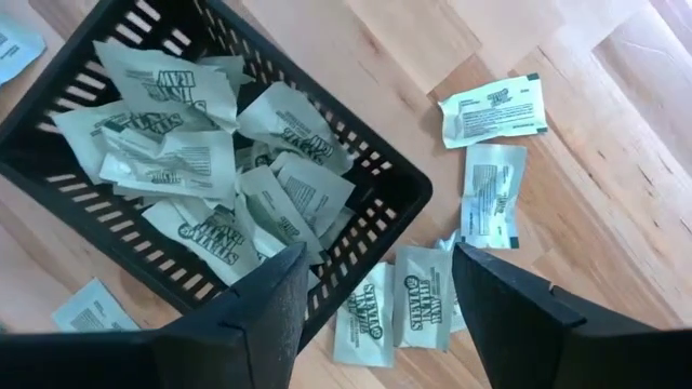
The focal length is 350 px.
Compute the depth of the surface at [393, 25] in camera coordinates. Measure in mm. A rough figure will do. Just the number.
200

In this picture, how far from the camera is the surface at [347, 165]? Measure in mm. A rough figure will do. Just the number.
185

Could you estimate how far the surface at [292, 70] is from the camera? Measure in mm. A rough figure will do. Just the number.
150

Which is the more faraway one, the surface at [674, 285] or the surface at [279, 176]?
surface at [674, 285]

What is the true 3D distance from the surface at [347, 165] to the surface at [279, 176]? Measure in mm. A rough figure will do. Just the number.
36

